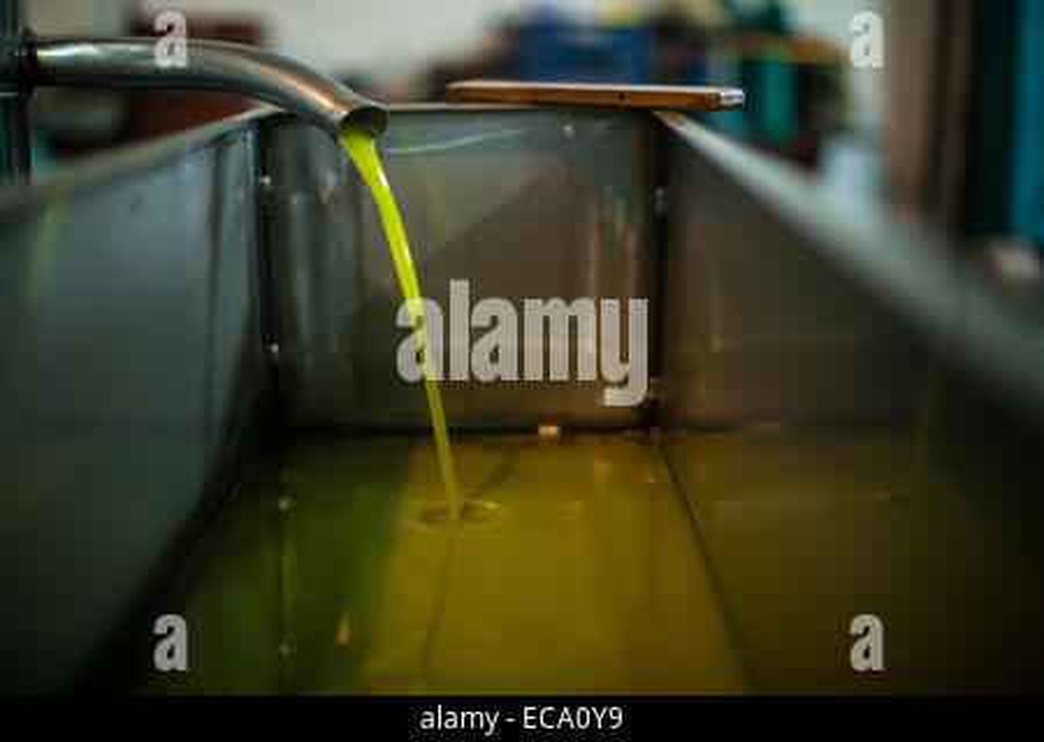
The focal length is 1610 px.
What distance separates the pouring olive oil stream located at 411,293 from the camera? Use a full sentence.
The pouring olive oil stream located at 411,293 appears at a camera distance of 116 centimeters.
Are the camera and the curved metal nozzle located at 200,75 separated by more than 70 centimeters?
yes
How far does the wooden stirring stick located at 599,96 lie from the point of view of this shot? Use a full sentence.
In camera coordinates, the wooden stirring stick located at 599,96 has a depth of 121 centimeters.
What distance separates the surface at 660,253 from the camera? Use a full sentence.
The range from the camera to the surface at 660,253 is 124 centimeters.
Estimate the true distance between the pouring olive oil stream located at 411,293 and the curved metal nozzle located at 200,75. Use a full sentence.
The pouring olive oil stream located at 411,293 and the curved metal nozzle located at 200,75 sit about 21 centimeters from each other.
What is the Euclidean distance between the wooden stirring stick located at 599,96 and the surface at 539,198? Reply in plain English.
Straight-line distance, the wooden stirring stick located at 599,96 to the surface at 539,198: 9 centimeters.
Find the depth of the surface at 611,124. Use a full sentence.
In camera coordinates, the surface at 611,124 has a depth of 123 centimeters.
